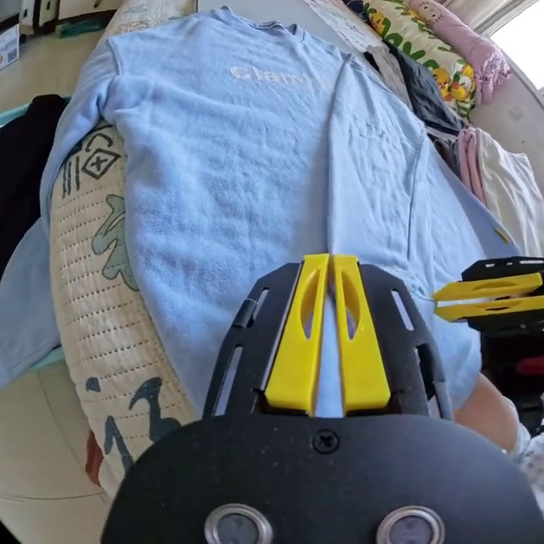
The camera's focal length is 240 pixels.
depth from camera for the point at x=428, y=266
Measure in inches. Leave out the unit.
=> 9.8
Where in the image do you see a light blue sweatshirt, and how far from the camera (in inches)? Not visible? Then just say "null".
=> x=259, y=139, 9.1 inches
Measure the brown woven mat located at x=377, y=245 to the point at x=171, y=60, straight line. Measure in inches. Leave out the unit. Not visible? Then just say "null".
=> null
